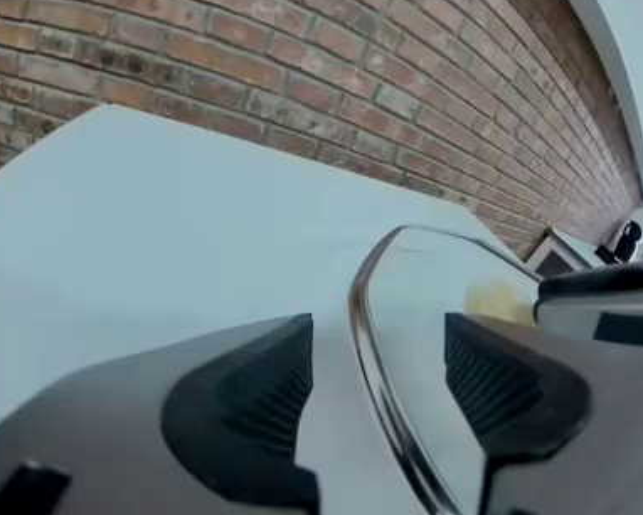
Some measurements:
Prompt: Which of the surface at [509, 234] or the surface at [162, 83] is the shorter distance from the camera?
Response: the surface at [162, 83]

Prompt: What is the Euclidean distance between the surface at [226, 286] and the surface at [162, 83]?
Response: 18.3 inches

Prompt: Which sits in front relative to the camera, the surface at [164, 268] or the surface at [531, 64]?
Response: the surface at [164, 268]

